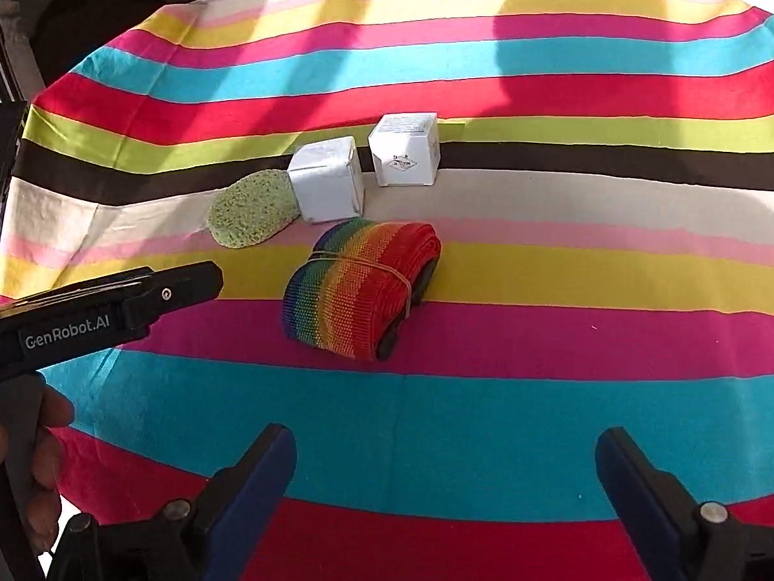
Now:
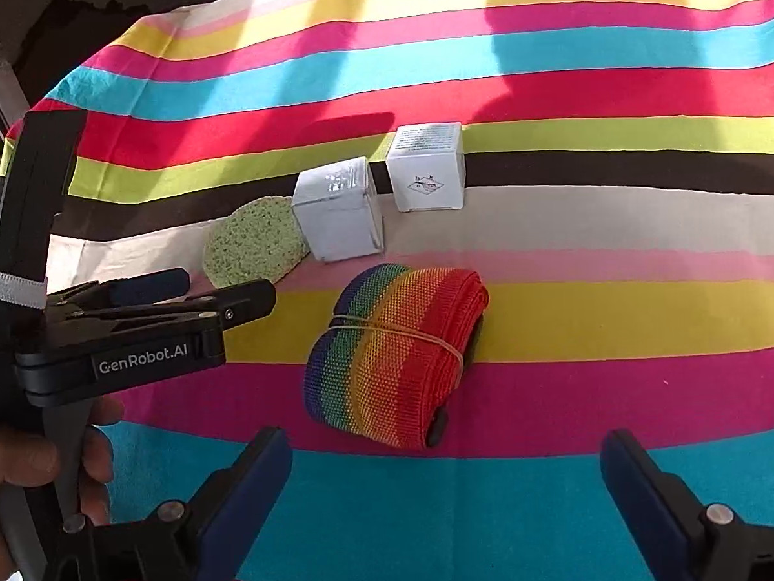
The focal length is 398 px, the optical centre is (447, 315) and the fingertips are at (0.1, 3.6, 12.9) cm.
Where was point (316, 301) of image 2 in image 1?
[300, 251]
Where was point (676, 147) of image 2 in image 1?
[636, 143]
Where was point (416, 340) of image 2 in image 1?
[372, 269]
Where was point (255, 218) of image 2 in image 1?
[256, 186]
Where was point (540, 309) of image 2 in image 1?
[488, 263]
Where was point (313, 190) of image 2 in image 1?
[304, 159]
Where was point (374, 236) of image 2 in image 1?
[354, 204]
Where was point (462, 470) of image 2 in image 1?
[407, 384]
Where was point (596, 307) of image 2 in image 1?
[539, 265]
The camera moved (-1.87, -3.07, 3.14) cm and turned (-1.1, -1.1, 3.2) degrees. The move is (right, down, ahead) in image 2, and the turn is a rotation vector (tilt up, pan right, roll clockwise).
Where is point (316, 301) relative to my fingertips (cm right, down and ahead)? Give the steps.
Same point in image 1: (300, 251)
Lens distortion: small
With the camera's turn undone = (300, 251) rotated by (1.1, 1.1, -3.2) degrees = (305, 252)
Shift in y = 252 - 301 = -49 px
Pixels from centre = 252 - 315 = -63 px
Depth = (focal length · move down - pixels from centre · move ahead) / shift = (398 · (-3.07) - (-63) · 3.14) / (-49) = (-1221.86 - (-197.82)) / (-49) = -1024.04 / (-49) = 20.9 cm
Right of the camera ≈ -7.1 cm
Down from the camera ≈ -0.7 cm
Offset = (right, down, depth) - fingertips = (-7.1, -0.7, 20.9) - (0.1, 3.6, 12.9) = (-7.2, -4.3, 8.0) cm
If I closed now, would that point be between the fingertips? no
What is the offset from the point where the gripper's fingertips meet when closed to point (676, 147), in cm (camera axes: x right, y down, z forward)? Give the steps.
Same point in image 1: (636, 143)
Lens distortion: too large to triangulate
Depth ≈ 24.7 cm
Right of the camera ≈ 17.4 cm
Down from the camera ≈ -12.7 cm
Offset = (right, down, depth) - fingertips = (17.4, -12.7, 24.7) - (0.1, 3.6, 12.9) = (17.3, -16.3, 11.8) cm
If I closed now, would that point be between the fingertips? no
